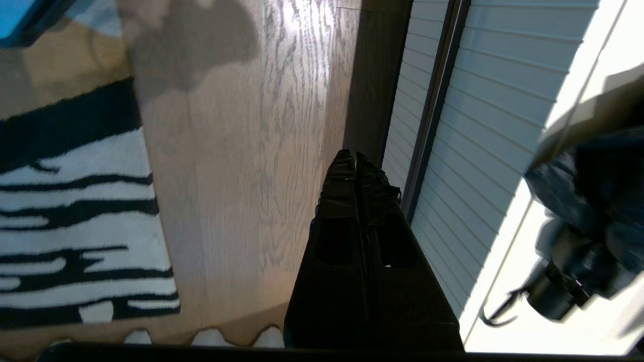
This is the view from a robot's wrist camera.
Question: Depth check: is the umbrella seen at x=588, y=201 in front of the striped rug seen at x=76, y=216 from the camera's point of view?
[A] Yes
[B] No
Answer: [A]

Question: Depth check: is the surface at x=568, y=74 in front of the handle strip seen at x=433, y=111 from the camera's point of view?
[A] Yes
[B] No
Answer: [A]

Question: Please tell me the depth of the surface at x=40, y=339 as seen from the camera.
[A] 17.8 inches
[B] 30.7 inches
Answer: [B]

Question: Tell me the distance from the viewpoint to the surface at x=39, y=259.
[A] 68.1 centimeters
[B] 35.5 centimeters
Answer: [A]

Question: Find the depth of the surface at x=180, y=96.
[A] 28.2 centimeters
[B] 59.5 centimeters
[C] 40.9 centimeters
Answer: [B]

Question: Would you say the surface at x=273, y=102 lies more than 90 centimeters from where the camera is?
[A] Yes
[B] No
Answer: [B]

